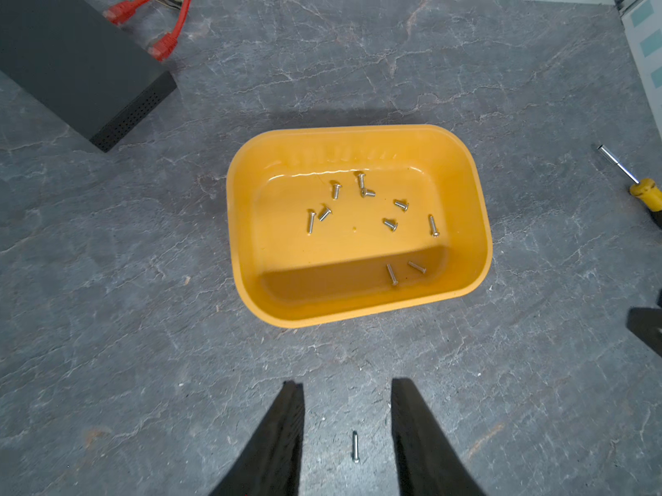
From the camera, how far is the flat black box?
About 26.7 cm
How far does pixel column 27, row 393 lie from the point of view of this shot?
About 25.0 cm
